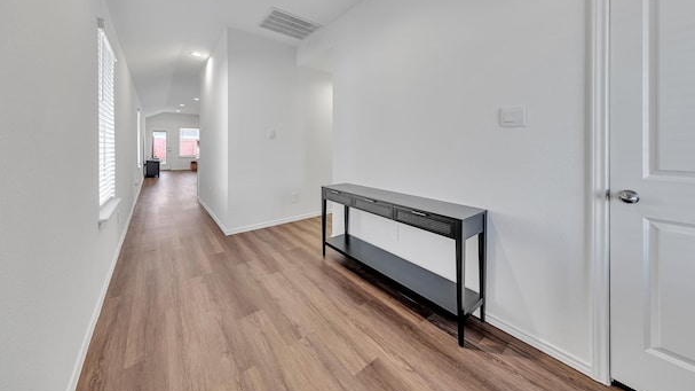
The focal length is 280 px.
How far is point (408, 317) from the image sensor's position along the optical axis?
2004mm

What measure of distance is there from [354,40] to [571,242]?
2637mm

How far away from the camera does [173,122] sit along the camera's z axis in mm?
13124

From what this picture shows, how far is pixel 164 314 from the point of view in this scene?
2.02 meters

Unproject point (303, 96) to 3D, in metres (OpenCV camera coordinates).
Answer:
(-0.68, -1.54, 4.40)

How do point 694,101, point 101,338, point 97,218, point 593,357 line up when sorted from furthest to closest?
point 97,218 → point 101,338 → point 593,357 → point 694,101

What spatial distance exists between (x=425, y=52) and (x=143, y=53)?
4.52 m

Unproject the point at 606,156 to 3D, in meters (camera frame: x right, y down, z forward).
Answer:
(1.27, -0.19, 1.39)

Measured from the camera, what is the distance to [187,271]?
2.73 meters

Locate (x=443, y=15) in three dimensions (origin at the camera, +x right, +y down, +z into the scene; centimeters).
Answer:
(71, -132, 206)

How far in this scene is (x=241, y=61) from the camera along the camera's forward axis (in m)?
3.74

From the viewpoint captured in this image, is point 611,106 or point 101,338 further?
point 101,338

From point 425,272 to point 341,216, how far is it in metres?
1.37

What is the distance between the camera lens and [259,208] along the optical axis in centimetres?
413

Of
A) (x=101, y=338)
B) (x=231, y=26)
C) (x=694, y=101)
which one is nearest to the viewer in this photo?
(x=694, y=101)

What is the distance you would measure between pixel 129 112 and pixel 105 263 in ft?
12.3

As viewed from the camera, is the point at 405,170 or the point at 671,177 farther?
the point at 405,170

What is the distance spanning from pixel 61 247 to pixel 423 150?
2.24 meters

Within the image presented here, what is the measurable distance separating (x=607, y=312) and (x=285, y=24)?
3924 mm

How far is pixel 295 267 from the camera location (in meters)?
2.81

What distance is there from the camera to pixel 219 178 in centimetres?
431

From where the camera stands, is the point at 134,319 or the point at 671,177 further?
the point at 134,319

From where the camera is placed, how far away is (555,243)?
5.17 feet
